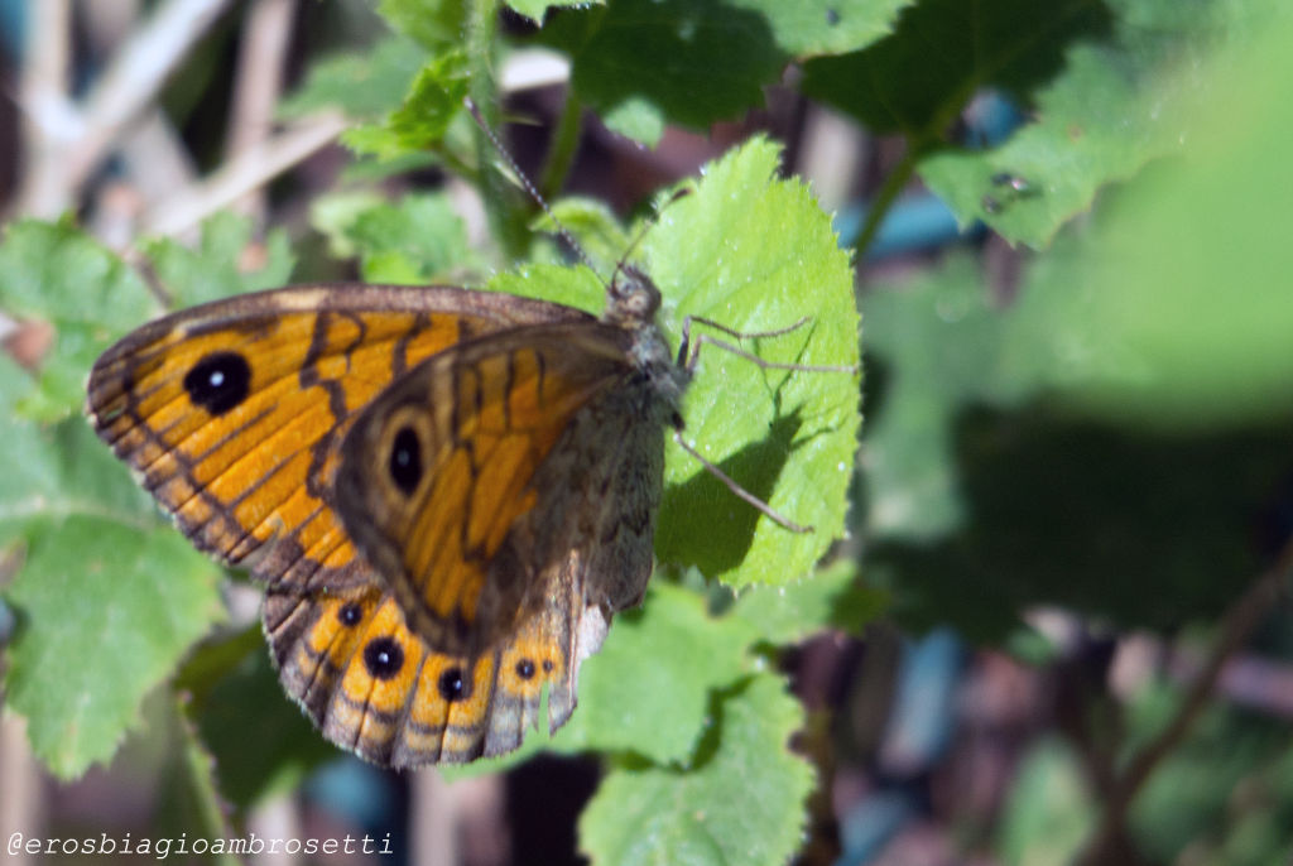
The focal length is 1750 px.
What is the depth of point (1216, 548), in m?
0.120
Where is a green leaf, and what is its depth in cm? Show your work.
Location: (750, 403)
Endpoints: (754, 144), (762, 582)
Apparent size = √((762 − 754)² + (582 − 144)²) = 438 px
Real size ≈ 2.1 cm
Depth = focal length × real size / apparent size = 1750 × 2.1 / 438 = 8.4 cm
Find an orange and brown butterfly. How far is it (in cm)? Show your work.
Location: (451, 471)
Endpoints: (187, 533), (855, 378)
Apparent size = √((855 − 187)² + (533 − 378)²) = 686 px
Real size ≈ 3.3 cm
Depth = focal length × real size / apparent size = 1750 × 3.3 / 686 = 8.4 cm
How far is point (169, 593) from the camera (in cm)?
10.2
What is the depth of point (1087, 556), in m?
0.122
